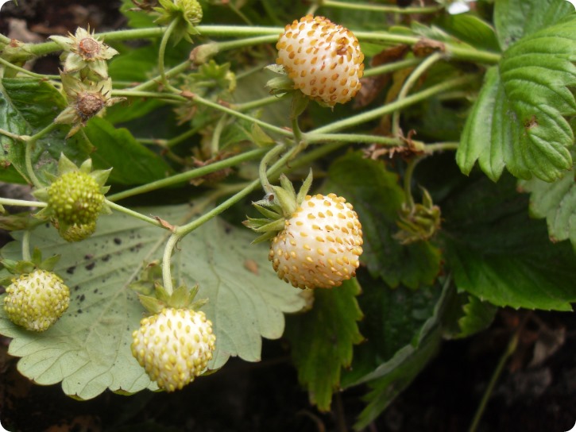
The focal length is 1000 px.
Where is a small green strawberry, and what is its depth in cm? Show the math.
Position in the image: (310, 236)
Opposite edges: (264, 199), (354, 275)
Size in the image = sqrt((354 - 264)**2 + (275 - 199)**2) = 118 px
Actual size ~ 1.8 cm
Distance = focal length * actual size / size in the image = 1000 * 1.8 / 118 = 15.3 cm
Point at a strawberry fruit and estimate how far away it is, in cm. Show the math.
Position in the image: (174, 346)
Opposite edges: (146, 372), (205, 317)
Size in the image = sqrt((205 - 146)**2 + (372 - 317)**2) = 81 px
Actual size ~ 1.2 cm
Distance = focal length * actual size / size in the image = 1000 * 1.2 / 81 = 14.8 cm
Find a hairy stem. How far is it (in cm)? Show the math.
Position in the image: (394, 106)
Opposite edges: (307, 134), (473, 77)
Size in the image = sqrt((473 - 307)**2 + (134 - 77)**2) = 176 px
Actual size ~ 3.2 cm
Distance = focal length * actual size / size in the image = 1000 * 3.2 / 176 = 18.2 cm
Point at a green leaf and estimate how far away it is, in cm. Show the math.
Position in the image: (396, 341)
Opposite edges: (355, 427), (449, 279)
Size in the image = sqrt((449 - 355)**2 + (427 - 279)**2) = 175 px
Actual size ~ 3.5 cm
Distance = focal length * actual size / size in the image = 1000 * 3.5 / 175 = 20.0 cm
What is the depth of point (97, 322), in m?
0.17
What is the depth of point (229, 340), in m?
0.18
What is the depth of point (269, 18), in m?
0.22
